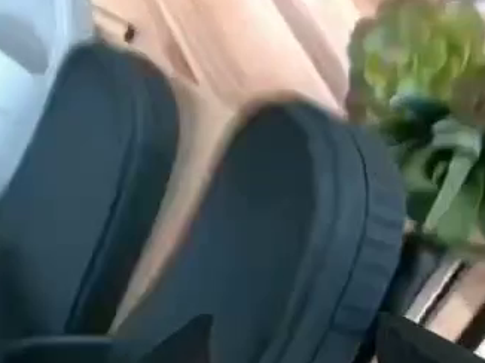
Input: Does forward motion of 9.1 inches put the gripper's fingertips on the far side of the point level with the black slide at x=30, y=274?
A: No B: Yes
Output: B
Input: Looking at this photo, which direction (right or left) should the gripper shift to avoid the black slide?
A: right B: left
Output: A
